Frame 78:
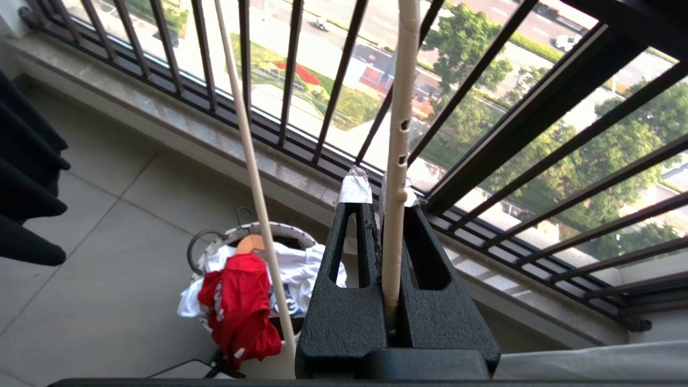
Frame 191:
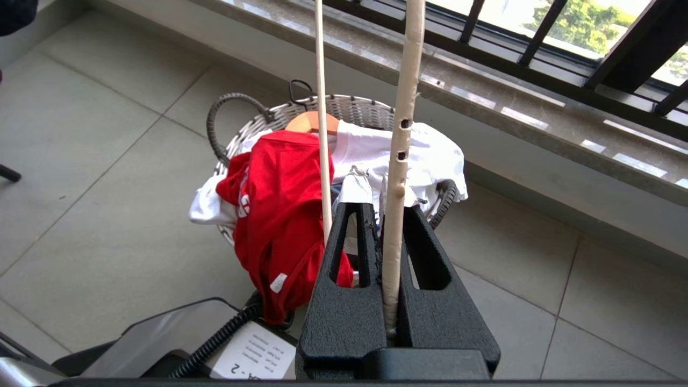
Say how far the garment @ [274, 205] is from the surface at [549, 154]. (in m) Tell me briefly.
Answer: Roughly 0.588 meters.
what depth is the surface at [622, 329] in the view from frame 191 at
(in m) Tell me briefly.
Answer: Around 0.778 meters.
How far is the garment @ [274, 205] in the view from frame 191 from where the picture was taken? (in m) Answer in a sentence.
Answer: The camera is 0.466 meters from the garment @ [274, 205] in the view from frame 191.
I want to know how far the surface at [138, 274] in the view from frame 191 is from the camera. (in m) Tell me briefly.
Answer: About 0.840 meters from the camera.
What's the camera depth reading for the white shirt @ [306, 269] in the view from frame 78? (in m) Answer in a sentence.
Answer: It's about 0.975 meters away.
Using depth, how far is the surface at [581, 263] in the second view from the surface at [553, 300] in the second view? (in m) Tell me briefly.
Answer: approx 0.124 meters
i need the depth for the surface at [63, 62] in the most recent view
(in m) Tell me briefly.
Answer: 1.155 meters.
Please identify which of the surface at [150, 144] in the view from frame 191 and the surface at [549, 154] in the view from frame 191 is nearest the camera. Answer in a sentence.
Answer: It's the surface at [549, 154] in the view from frame 191.
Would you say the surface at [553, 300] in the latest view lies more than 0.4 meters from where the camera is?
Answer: Yes.
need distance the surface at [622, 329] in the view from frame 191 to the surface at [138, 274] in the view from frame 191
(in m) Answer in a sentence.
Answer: I'd say 1.125 meters.
